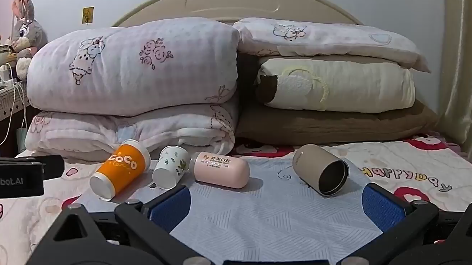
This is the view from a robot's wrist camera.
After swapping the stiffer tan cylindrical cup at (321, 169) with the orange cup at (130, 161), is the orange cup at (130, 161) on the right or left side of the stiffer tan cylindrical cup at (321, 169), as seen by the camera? right
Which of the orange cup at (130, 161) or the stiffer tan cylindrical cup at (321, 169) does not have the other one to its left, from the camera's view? the orange cup
